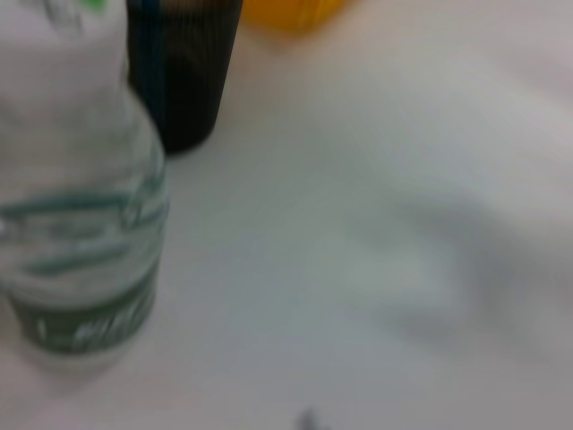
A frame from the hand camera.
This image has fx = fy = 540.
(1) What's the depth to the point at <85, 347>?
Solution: Around 21.0 cm
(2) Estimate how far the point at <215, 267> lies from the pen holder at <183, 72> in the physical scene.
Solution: Around 9.7 cm
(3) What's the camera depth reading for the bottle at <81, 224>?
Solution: Around 15.6 cm
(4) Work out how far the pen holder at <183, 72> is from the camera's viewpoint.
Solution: Around 25.4 cm
